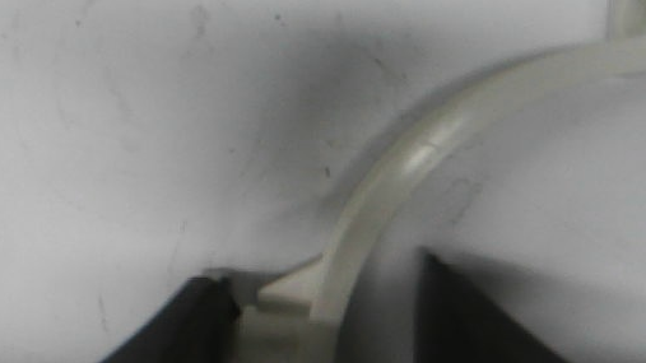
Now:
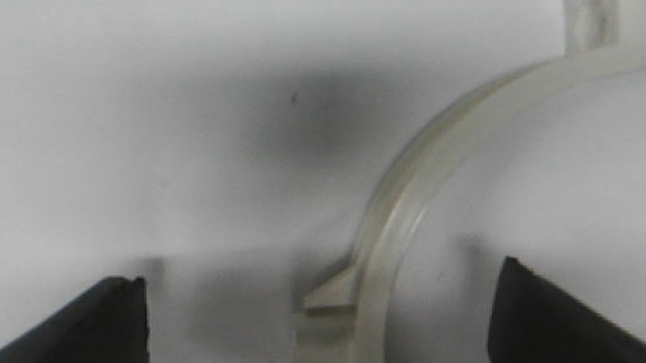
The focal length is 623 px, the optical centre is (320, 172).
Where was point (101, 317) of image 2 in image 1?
on the gripper
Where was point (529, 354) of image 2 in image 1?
on the gripper
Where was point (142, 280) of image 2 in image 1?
on the gripper
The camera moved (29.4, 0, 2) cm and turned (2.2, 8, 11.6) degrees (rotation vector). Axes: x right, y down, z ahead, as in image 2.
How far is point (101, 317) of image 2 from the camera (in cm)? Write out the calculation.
In image 1: it moves with the camera, so can't triangulate
Estimated depth ≈ 9.8 cm
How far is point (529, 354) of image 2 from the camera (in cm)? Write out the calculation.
In image 1: it moves with the camera, so can't triangulate
Estimated depth ≈ 10.5 cm
